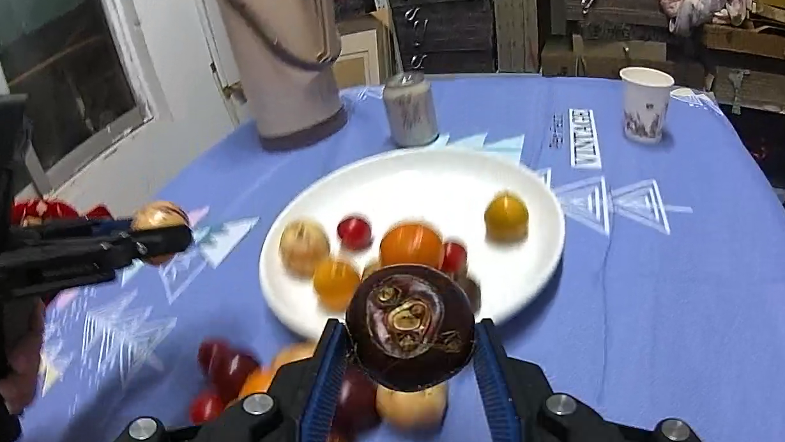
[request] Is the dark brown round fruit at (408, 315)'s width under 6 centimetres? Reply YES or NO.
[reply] YES
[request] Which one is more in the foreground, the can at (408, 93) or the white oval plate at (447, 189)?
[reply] The white oval plate
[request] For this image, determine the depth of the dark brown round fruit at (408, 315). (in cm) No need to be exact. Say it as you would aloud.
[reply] Eleven centimetres
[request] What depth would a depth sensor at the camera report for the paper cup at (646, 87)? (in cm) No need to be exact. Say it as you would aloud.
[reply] Thirty-eight centimetres
